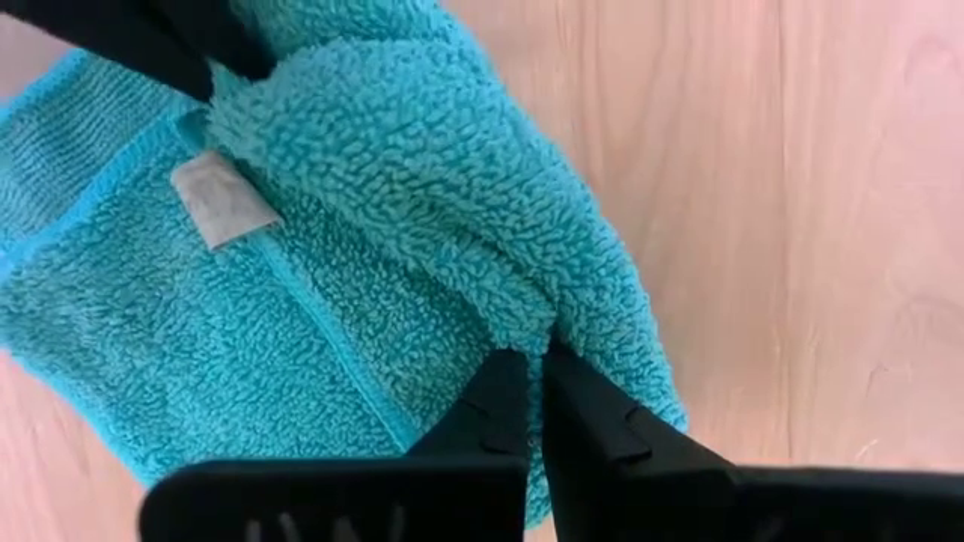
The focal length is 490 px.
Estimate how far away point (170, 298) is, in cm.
11.9
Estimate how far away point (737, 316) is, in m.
0.112
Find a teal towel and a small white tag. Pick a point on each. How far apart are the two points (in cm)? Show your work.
Teal towel: at (289, 345), depth ~ 11.7 cm
Small white tag: at (229, 211), depth ~ 10.9 cm
Offset across the image ~ 3.3 cm
Depth offset = 11.7 - 10.9 = 0.8 cm
Distance = sqrt(offset across the image**2 + depth offset**2) = sqrt(3.3**2 + 0.8**2) = 3.4 cm
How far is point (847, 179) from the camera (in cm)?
10.6
